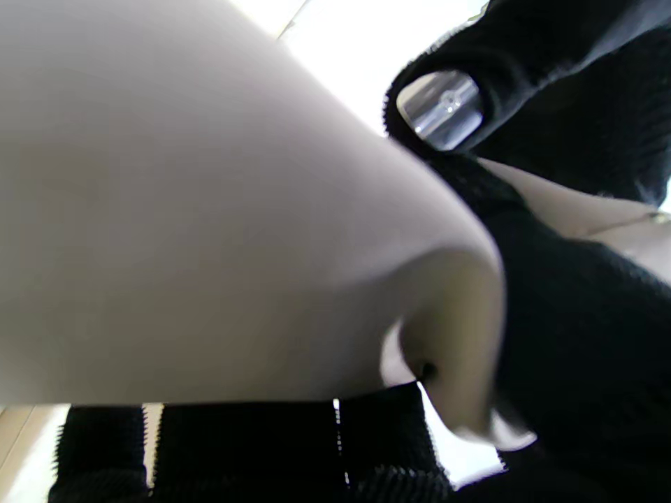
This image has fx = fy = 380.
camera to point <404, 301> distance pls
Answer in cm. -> Its depth is about 7.3 cm.
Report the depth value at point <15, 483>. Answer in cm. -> It's 36.0 cm away.
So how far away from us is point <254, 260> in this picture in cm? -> Point <254, 260> sits about 6.3 cm away.
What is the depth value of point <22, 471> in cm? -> Approximately 36.5 cm.
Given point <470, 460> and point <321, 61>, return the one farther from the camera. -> Point <321, 61> sits farther back.
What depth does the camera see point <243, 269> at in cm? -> It's 6.3 cm away.
